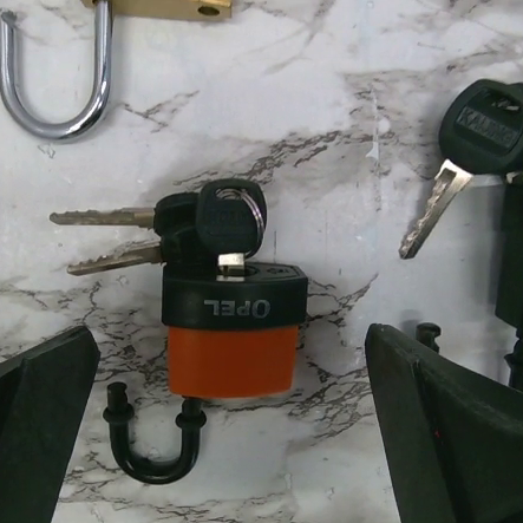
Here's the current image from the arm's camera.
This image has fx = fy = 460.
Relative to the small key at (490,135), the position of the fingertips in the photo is lower.
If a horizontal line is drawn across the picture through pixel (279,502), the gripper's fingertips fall above it.
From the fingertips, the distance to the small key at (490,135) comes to 11 cm.
